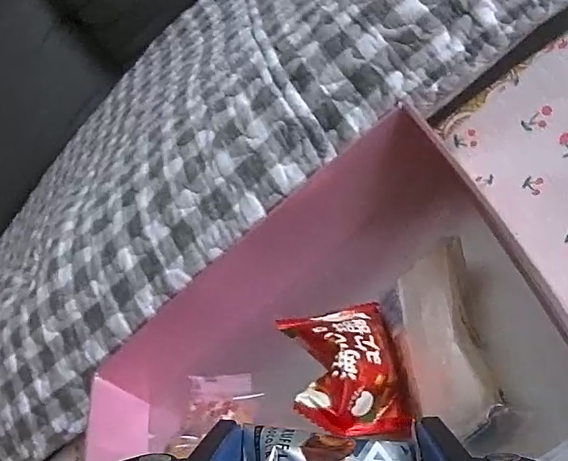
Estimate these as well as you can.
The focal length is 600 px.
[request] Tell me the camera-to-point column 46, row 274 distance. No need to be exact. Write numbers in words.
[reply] four hundred fifty-three millimetres
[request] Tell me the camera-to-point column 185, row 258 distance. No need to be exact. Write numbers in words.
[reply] three hundred sixty-three millimetres
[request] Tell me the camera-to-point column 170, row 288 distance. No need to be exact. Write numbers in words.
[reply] three hundred sixty-six millimetres
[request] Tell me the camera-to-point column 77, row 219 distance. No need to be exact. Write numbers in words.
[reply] four hundred seventy-six millimetres
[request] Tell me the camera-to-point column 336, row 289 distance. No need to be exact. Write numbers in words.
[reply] three hundred nine millimetres
